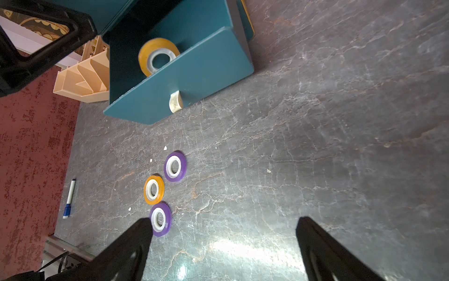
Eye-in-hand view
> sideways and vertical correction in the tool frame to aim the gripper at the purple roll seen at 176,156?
3.5 inches to the left / 3.1 inches down
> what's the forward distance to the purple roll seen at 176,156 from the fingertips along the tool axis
7.7 inches
